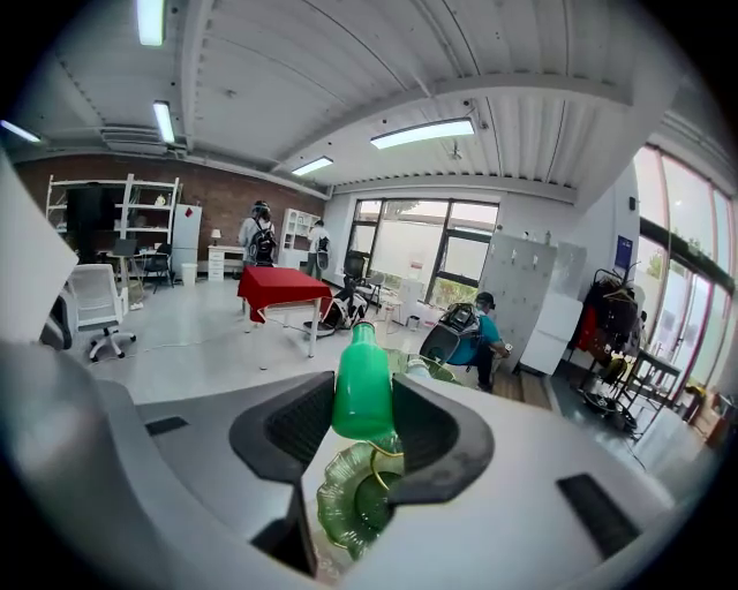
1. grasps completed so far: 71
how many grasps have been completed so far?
71 grasps have been completed so far.
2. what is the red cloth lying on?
A table with light-coloured legs.
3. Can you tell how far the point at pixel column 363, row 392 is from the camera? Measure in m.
It's roughly 0.09 meters from the lens.
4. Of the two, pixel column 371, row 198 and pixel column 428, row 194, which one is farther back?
The more distant is pixel column 371, row 198.
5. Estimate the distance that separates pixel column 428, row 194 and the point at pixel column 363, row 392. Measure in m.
~3.89 meters
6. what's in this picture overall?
A fisheye wrist view of gripper jaws around a green object in a bright room with desks, shelves, large windows and a few people.
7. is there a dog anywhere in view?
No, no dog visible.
